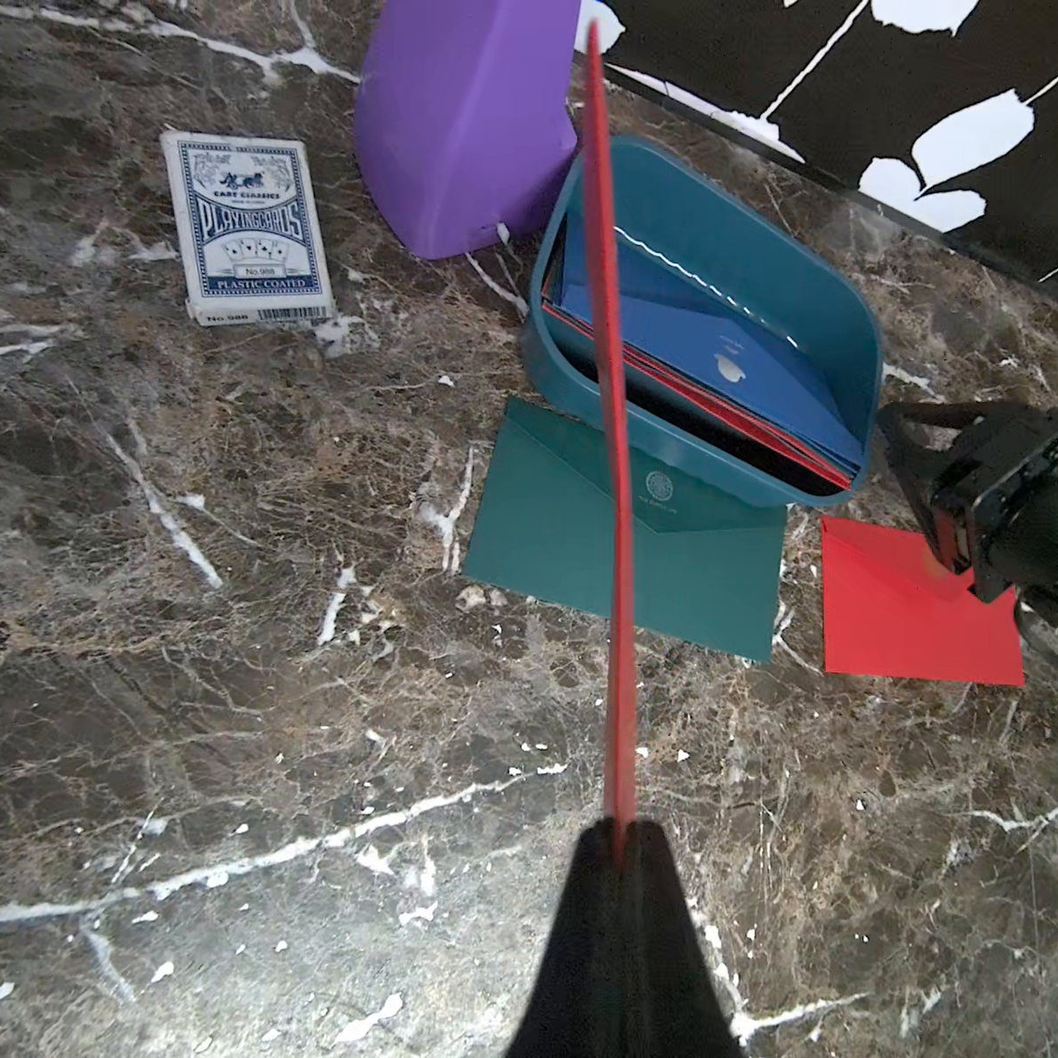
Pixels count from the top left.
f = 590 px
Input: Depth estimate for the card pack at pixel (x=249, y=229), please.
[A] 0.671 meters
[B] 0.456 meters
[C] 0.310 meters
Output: C
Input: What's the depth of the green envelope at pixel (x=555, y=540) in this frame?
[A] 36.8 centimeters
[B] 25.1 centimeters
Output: A
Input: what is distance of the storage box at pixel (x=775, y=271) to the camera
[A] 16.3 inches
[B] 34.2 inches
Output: A
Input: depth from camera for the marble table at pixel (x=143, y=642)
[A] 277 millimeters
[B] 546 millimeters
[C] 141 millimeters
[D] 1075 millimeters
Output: A
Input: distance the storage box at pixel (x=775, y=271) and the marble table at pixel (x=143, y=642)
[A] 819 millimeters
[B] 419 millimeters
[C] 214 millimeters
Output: B
